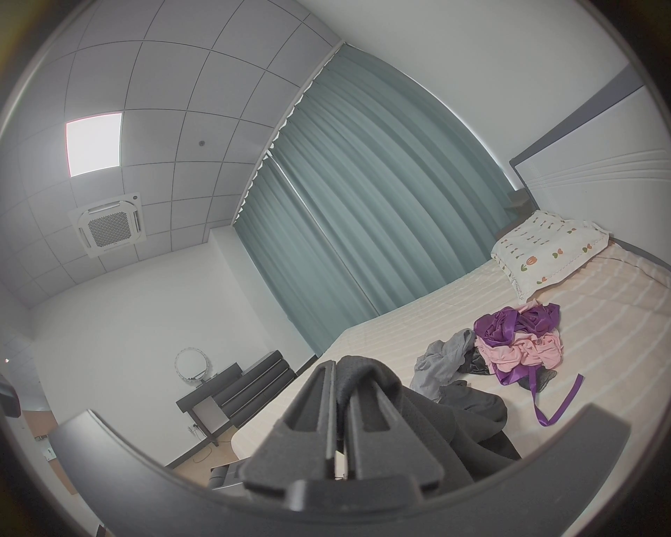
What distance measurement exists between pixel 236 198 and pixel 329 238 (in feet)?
6.081

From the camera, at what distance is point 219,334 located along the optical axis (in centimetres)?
245.0

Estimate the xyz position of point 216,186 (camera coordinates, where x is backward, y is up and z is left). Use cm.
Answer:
(-213.3, 115.0, 167.4)

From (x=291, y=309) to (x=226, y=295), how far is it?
3.890ft

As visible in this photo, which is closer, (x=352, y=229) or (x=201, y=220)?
(x=352, y=229)

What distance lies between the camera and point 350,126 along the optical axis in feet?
4.908

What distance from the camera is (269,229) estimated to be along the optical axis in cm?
256.9

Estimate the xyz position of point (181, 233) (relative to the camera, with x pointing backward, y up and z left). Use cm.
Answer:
(-235.0, 56.4, 248.6)

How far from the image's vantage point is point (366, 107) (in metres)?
1.345

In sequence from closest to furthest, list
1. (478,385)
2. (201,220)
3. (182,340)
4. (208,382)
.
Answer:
(478,385) → (208,382) → (182,340) → (201,220)

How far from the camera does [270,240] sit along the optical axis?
103.50 inches

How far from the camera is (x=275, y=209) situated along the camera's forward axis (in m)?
2.368

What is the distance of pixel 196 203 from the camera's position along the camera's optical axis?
6.971 ft

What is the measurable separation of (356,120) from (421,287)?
1724 millimetres

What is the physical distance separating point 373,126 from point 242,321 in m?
3.232

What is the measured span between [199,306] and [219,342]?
67.0cm

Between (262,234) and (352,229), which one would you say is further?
(262,234)

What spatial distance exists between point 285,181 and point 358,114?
3.888ft

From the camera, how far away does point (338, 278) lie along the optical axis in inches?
83.75

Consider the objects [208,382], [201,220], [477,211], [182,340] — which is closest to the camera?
[477,211]

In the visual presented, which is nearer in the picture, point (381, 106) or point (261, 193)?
point (381, 106)

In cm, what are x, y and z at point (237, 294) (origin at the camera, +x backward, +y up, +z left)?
(-285.5, -44.8, 168.3)

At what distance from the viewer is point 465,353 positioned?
0.462 metres
